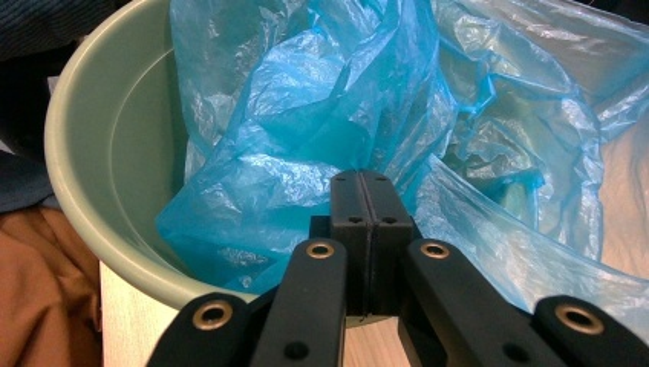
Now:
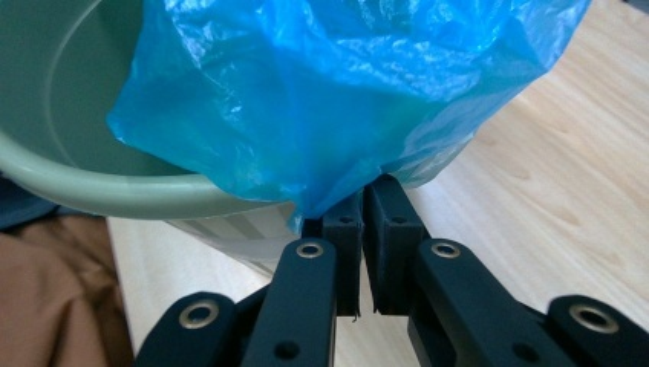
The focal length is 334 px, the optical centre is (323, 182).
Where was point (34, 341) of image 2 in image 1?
[1, 346]
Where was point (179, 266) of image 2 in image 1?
hidden
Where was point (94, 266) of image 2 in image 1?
[73, 272]
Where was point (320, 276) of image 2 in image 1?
on the gripper
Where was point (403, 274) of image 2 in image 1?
on the gripper
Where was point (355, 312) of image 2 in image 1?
on the gripper
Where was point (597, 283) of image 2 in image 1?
out of view
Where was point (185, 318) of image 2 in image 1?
on the gripper
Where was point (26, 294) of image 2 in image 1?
[0, 293]
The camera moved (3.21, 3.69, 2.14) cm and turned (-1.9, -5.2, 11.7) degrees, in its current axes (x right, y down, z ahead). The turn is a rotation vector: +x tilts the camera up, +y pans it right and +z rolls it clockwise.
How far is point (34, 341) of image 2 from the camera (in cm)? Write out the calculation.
Same point in image 1: (1, 346)
Lens distortion: small
Without the rotation = (1, 346) rotated by (1.9, 5.2, -11.7) degrees = (94, 374)
Disparity in x = 94 - 34 = 60 px
Pixels from centre = 94 - 323 = -229 px
Depth = (focal length * move right - pixels from centre * move ahead) / disparity = (334 * 3.21 - (-229) * 2.14) / 60 = (1072.14 - (-490.06)) / 60 = 1562.2 / 60 = 26.0 cm
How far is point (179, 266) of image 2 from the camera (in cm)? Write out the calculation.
Same point in image 1: hidden, so can't triangulate
Depth by eye ~ 28.3 cm
